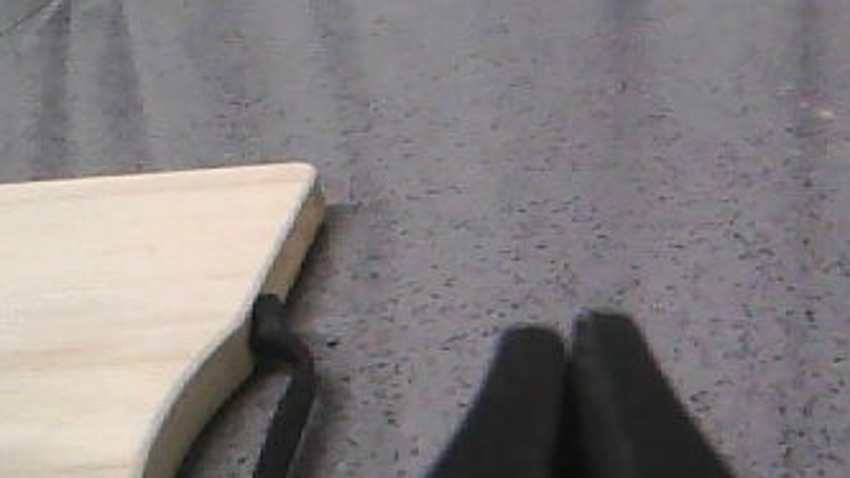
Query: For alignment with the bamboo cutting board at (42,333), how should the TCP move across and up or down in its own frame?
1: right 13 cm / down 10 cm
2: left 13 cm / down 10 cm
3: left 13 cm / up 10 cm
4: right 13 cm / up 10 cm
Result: 2
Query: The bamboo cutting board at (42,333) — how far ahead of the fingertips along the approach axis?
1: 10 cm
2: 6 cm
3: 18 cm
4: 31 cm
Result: 3
